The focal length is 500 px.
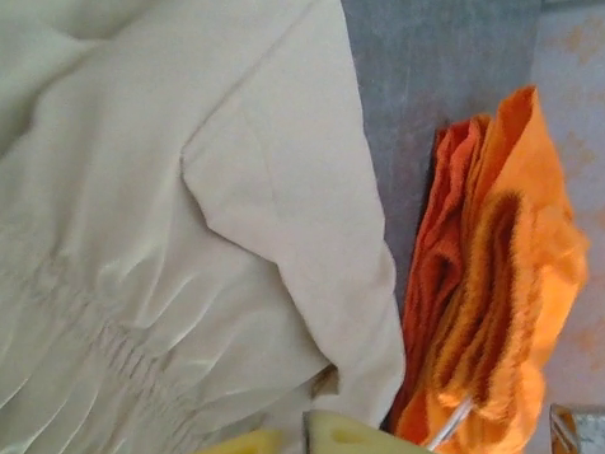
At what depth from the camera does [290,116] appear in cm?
17.6

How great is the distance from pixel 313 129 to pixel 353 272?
0.059m

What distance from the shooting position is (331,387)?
192mm

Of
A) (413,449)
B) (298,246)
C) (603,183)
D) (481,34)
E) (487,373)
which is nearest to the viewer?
(413,449)

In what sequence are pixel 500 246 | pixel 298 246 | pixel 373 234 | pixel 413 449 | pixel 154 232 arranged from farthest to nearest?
pixel 500 246, pixel 373 234, pixel 298 246, pixel 154 232, pixel 413 449

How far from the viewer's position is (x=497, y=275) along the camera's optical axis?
35.9cm

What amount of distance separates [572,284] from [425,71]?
20.0 centimetres

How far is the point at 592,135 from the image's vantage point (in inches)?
23.56

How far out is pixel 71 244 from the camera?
0.383 ft

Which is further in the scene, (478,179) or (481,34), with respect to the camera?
(481,34)

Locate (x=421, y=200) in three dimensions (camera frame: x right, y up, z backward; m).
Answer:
(0.089, 0.020, -0.381)

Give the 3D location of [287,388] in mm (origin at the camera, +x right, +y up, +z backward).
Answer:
(-5, -58, -176)

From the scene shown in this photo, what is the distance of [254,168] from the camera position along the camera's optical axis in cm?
16.1

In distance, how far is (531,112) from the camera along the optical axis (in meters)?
0.397

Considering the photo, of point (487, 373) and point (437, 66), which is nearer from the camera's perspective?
point (487, 373)

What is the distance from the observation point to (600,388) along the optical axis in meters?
0.557

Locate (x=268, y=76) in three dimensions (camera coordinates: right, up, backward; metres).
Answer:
(-0.011, 0.050, -0.168)

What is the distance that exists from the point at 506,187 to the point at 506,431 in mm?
176

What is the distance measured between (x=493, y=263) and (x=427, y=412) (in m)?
0.116

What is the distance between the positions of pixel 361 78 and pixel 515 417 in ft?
0.850

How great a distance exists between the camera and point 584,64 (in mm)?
615

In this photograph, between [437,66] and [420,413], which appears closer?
[420,413]

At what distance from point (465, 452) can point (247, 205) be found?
0.311 meters
